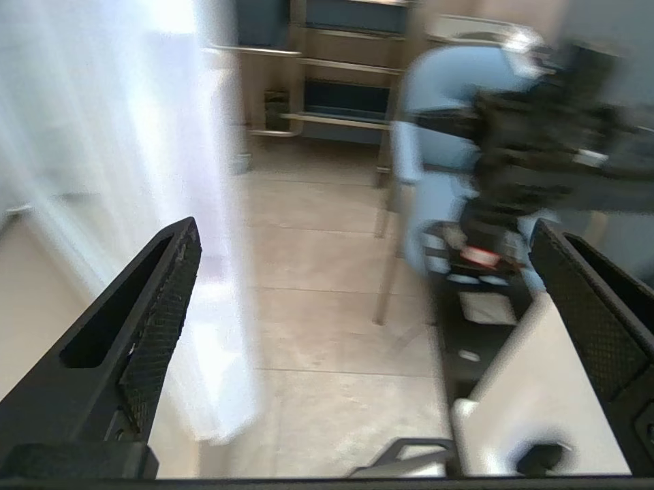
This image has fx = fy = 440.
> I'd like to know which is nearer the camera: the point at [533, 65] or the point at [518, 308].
point at [533, 65]
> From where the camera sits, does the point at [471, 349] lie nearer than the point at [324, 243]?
Yes
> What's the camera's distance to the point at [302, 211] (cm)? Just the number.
193
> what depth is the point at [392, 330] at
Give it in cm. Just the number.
155
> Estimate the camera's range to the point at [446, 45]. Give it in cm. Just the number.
169
